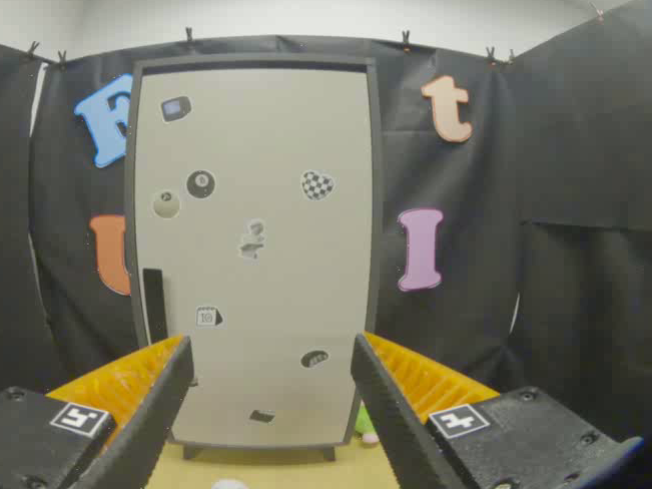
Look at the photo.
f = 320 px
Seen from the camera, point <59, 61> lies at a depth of 29 inches.
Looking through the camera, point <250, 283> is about 18 inches away.
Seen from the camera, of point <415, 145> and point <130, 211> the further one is point <415, 145>.
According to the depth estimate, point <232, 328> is 19 inches from the camera.
